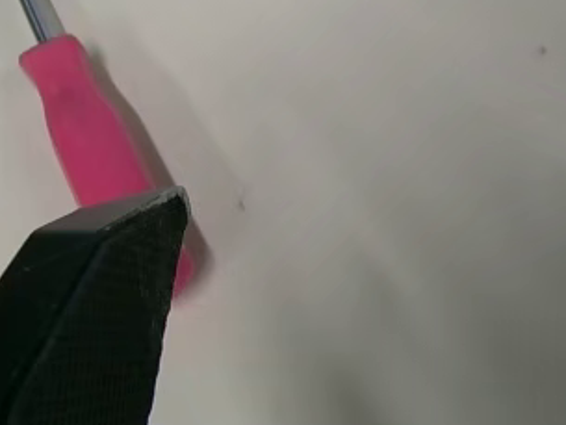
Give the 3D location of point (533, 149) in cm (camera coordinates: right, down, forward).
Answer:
(7.0, -1.8, 19.6)

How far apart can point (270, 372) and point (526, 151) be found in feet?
0.298

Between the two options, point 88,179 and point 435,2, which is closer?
point 88,179

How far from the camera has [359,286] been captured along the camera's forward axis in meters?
0.188

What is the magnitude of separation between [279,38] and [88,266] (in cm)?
15.6

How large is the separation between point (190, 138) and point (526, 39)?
103 millimetres

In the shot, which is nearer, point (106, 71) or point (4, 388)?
point (4, 388)

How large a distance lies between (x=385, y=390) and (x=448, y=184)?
57 mm

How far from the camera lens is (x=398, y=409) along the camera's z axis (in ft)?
0.577

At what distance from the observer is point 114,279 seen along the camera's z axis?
78 mm

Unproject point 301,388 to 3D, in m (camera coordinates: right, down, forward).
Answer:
(0.005, 0.042, 0.179)

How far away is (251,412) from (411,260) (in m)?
0.054

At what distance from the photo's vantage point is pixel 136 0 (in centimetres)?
22.4

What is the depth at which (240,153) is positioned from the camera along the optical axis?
0.204 m

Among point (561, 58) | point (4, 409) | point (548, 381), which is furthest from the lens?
point (561, 58)

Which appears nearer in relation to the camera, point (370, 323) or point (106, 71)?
point (370, 323)

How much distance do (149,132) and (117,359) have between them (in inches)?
5.32

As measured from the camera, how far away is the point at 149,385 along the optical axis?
0.303ft

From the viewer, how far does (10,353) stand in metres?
0.064

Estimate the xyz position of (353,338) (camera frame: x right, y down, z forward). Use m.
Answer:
(0.018, 0.031, 0.183)

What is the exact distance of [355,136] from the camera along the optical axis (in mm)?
203

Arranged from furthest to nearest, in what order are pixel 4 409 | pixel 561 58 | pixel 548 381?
pixel 561 58 → pixel 548 381 → pixel 4 409

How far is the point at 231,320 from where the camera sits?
0.186 meters
